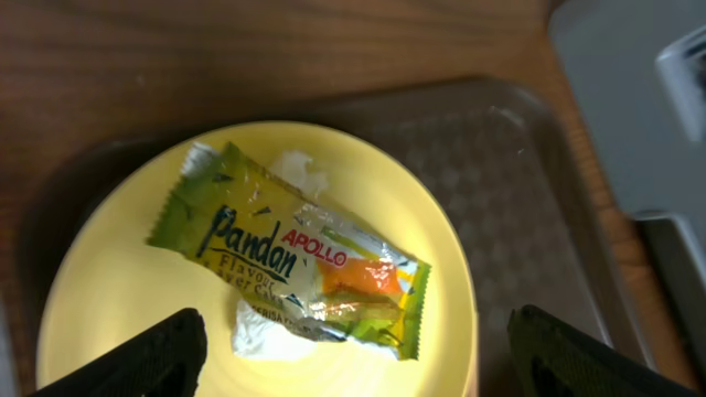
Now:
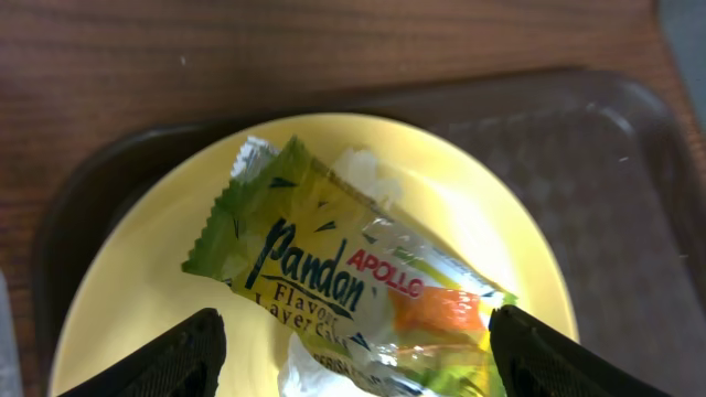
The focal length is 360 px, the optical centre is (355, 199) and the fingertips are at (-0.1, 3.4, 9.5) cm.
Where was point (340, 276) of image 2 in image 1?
[276, 250]
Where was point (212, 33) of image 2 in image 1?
[164, 56]
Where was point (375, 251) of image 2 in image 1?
[305, 231]
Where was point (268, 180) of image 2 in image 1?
[211, 175]
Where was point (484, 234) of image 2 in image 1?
[400, 215]
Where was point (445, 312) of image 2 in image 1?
[366, 278]
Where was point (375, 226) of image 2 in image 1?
[304, 211]
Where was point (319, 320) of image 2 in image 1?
[257, 282]
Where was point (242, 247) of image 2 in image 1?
[192, 227]
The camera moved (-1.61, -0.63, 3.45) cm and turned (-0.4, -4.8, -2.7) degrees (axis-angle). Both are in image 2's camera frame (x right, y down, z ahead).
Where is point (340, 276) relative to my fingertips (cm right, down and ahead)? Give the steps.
Match in image 1: (276, 250)
Lens distortion: small
Corrected for the turn = (276, 250) rotated by (0.4, 4.8, 2.7) degrees = (305, 244)
Disparity in x = 305 - 340 = -35 px
Pixels from centre = 305 - 355 = -50 px
Depth = (focal length * move right - pixels from centre * move ahead) / disparity = (360 * (-1.61) - (-50) * 3.45) / (-35) = (-579.6 - (-172.5)) / (-35) = -407.1 / (-35) = 11.6 cm
Right of the camera = (x - centre x) * depth / focal length = (340 - 355) * 11.6 / 360 = -0.5 cm
Down from the camera = (y - centre y) * depth / focal length = (276 - 199) * 11.6 / 360 = 2.5 cm
From the fingertips = (right, down, depth) - fingertips = (-0.5, 2.5, 11.6) - (-0.1, 3.4, 9.5) = (-0.4, -0.9, 2.1) cm
Between the fingers? no
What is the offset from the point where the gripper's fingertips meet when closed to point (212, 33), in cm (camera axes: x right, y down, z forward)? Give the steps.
Match in image 1: (164, 56)
Lens distortion: small
Corrected for the turn = (164, 56) rotated by (0.4, 4.8, 2.7) degrees = (207, 51)
Disparity in y = 51 - 33 = 18 px
Pixels from centre = 51 - 199 = -148 px
Depth = (focal length * move down - pixels from centre * move ahead) / disparity = (360 * (-0.63) - (-148) * 3.45) / 18 = (-226.8 - (-510.6)) / 18 = 283.8 / 18 = 15.8 cm
Right of the camera ≈ -6.4 cm
Down from the camera ≈ -7.4 cm
From the fingertips = (right, down, depth) - fingertips = (-6.4, -7.4, 15.8) - (-0.1, 3.4, 9.5) = (-6.3, -10.8, 6.3) cm
Between the fingers? no
